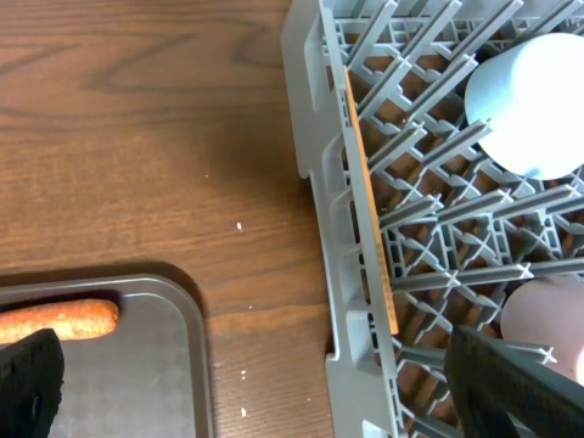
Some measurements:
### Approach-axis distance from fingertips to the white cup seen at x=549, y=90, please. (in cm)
22.9 cm.

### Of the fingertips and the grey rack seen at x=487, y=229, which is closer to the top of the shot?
The grey rack seen at x=487, y=229.

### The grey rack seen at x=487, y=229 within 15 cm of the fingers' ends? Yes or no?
No.

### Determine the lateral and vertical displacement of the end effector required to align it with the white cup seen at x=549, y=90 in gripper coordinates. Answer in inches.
Right by 8.7 in / up by 1.4 in.

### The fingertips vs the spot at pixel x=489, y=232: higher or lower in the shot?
Lower.

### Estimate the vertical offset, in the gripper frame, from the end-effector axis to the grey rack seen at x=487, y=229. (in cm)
Down by 8.2 cm.

